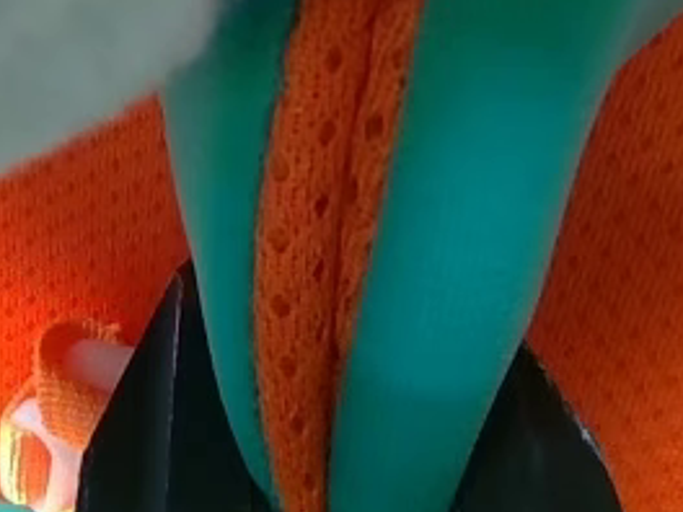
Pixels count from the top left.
The photo places point (347, 58) at a depth of 6.9 cm.
Of point (128, 309) and point (523, 73), the shallower in depth is point (523, 73).
Relative to the camera, point (9, 316) sits at a depth of 13.5 cm.
The straight-line distance between point (523, 73) and point (347, 58) is 1.2 cm.
The camera is separated from point (174, 350) by 9.7 cm.
Between point (345, 446) and point (148, 208), the one that lies farther from the camera is point (148, 208).
The distance from point (174, 350) to point (128, 309) is 3.7 cm.
